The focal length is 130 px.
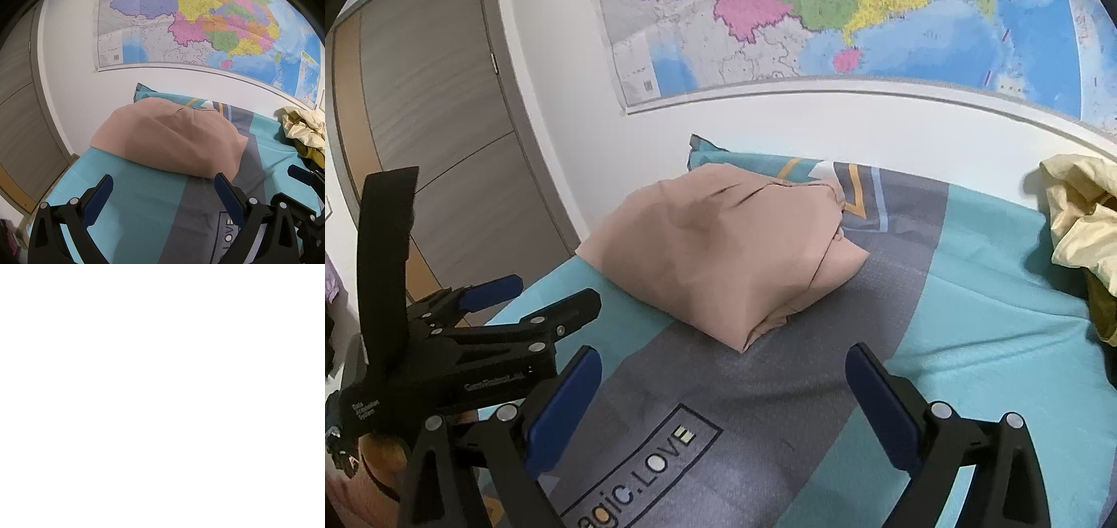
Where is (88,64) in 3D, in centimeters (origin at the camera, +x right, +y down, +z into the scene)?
(-36.7, -36.7, 44.6)

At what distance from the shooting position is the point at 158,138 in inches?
8.81

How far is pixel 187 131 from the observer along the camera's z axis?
0.822ft

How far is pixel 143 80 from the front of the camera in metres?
0.423

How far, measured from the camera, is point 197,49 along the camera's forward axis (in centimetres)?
29.7

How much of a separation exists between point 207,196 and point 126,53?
0.505 metres

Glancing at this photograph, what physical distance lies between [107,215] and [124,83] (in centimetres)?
46.6

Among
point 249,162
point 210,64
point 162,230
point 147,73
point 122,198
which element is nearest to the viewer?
point 162,230

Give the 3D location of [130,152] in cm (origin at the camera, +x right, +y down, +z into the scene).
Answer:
(-6.3, 2.4, 23.0)

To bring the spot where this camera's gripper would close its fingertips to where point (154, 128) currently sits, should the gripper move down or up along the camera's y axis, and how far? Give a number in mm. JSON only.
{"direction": "up", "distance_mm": 58}

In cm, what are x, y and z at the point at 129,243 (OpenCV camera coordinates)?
(-4.6, 13.9, 12.1)

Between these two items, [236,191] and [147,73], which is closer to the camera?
[236,191]

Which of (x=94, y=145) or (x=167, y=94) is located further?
(x=167, y=94)

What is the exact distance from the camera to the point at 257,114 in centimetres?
33.3

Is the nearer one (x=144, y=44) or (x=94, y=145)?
(x=94, y=145)

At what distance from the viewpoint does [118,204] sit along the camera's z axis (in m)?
0.168

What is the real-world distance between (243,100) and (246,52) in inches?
6.37

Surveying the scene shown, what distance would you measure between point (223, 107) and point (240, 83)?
10.5 cm

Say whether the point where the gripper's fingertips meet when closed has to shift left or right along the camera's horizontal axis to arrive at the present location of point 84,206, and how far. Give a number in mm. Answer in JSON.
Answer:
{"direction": "left", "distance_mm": 50}

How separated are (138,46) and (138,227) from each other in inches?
19.72

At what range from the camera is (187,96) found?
0.404 metres

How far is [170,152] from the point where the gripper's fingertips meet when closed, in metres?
0.078

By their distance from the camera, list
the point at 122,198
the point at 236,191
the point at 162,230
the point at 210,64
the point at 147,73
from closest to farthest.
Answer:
the point at 236,191 < the point at 162,230 < the point at 122,198 < the point at 210,64 < the point at 147,73

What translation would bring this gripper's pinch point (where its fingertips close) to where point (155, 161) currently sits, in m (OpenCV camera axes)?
(-0.013, 0.002, 0.083)

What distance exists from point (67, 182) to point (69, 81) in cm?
70.0

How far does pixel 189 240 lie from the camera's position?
0.414 ft

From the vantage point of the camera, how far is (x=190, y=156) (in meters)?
0.198
